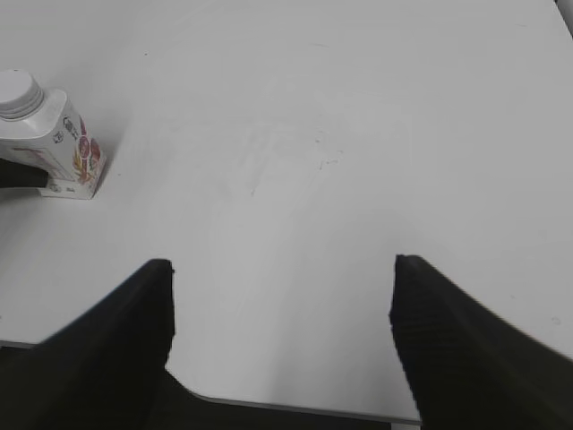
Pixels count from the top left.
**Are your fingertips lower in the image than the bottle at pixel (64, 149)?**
yes

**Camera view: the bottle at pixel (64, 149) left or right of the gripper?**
left

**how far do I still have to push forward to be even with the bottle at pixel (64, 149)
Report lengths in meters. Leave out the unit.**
0.274

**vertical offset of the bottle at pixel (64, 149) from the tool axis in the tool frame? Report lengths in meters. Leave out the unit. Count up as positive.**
-0.047

